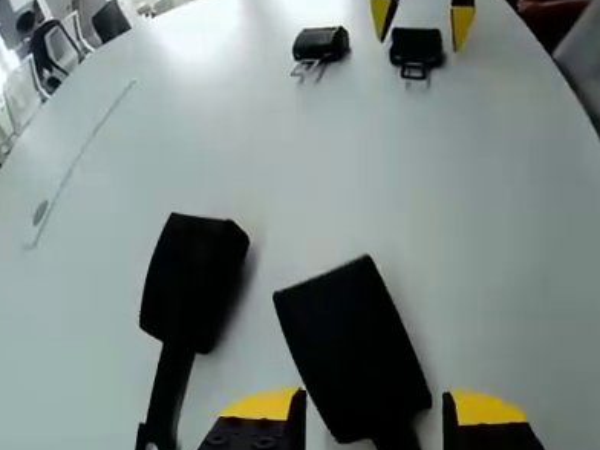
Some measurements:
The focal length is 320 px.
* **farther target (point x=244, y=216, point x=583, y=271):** point x=244, y=216
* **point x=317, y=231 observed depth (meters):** 0.193
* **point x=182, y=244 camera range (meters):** 0.178
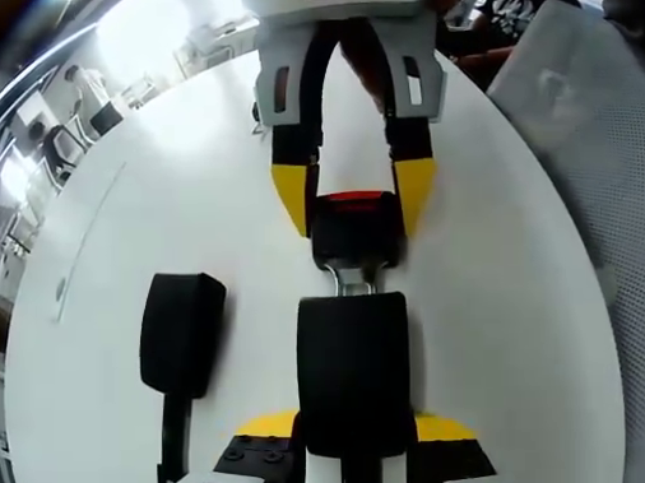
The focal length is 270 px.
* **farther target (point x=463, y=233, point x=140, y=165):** point x=140, y=165
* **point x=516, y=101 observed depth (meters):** 0.220
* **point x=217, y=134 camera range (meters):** 0.279
